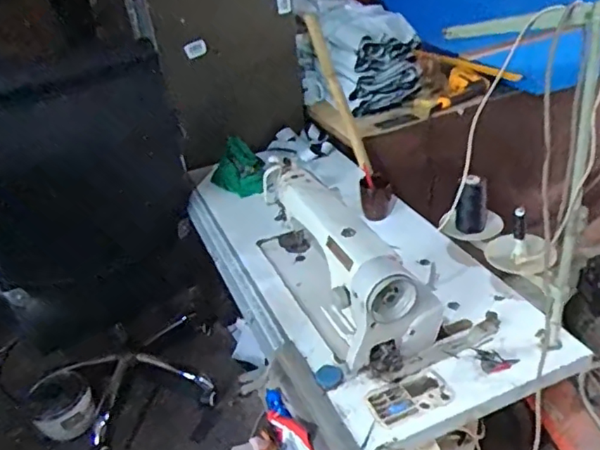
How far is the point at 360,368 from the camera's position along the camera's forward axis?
1033 millimetres

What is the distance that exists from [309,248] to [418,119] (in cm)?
66.3

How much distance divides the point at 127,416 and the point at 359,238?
130.2 cm

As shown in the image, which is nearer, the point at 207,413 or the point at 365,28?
the point at 365,28

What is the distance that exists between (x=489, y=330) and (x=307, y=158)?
89.8cm

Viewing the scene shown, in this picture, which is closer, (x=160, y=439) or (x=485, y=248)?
(x=485, y=248)

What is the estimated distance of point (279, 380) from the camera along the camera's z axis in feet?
3.602

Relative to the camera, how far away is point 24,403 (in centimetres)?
204.9

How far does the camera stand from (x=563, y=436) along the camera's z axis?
1.492 meters

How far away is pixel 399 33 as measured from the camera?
70.46 inches

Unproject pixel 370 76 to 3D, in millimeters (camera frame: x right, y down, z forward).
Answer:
(224, -471, 1784)

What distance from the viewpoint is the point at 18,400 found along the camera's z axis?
2.094 m

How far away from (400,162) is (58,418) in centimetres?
141.7

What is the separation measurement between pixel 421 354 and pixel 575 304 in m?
0.607

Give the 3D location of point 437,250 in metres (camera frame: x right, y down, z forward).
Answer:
(0.333, 0.062, 1.356)

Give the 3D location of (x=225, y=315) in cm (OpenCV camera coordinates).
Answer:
(-29.6, 35.9, 222.0)

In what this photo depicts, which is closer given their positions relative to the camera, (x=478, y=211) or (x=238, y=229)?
(x=478, y=211)

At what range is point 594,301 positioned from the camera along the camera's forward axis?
4.502ft

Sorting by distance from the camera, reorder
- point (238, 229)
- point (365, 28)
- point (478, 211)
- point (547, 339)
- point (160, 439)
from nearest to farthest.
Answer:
point (547, 339) → point (478, 211) → point (238, 229) → point (365, 28) → point (160, 439)

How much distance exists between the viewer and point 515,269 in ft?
3.338

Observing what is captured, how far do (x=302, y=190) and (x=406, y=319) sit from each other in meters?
0.384

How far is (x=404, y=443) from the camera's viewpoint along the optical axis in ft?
3.013

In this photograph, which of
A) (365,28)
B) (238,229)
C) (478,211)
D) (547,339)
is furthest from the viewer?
(365,28)
